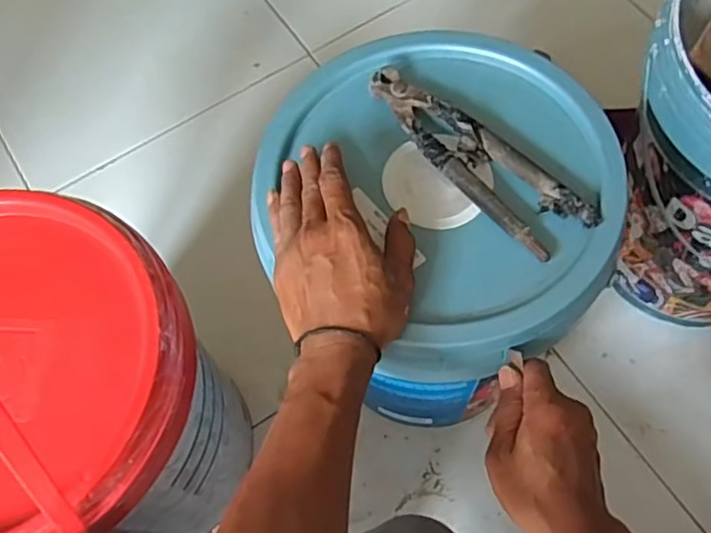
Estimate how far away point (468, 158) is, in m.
0.515
